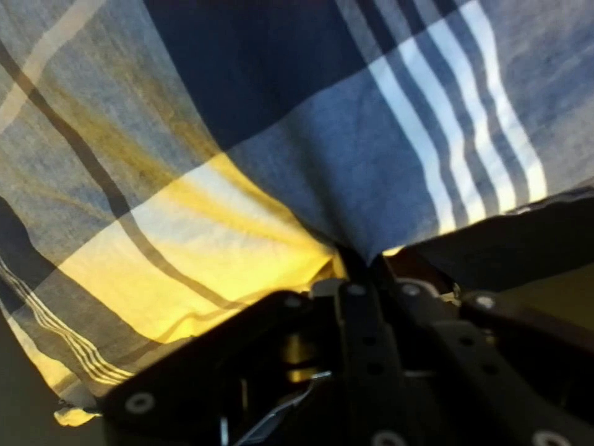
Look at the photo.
Q1. How far is the surface at (529, 419) away from the surface at (403, 422)? Use inches.
A1. distance from the surface at (529, 419) to the surface at (403, 422) is roughly 0.8 inches

Q2. quick check: the surface at (303, 360) or the surface at (403, 422) closer to cam?
A2. The surface at (303, 360) and the surface at (403, 422) differ in depth, and the closer of them is the surface at (403, 422).

Q3. Is the surface at (563, 323) in excess of 8 inches from the lens? (yes/no)
A3. No.

Q4. what depth is the surface at (502, 393) at
Use inches.
A4. The camera is separated from the surface at (502, 393) by 3.2 inches.

Q5. What depth would a depth sensor at the camera report for the surface at (518, 420)? Use inches.
A5. In this image, the depth of the surface at (518, 420) is roughly 2.9 inches.

Q6. What depth would a depth sensor at the camera report for the surface at (529, 419)? Use inches.
A6. The z-distance from the camera to the surface at (529, 419) is 2.9 inches.

Q7. Need depth of the surface at (492, 359) from the camera. Use inches.
A7. The surface at (492, 359) has a depth from the camera of 3.7 inches.

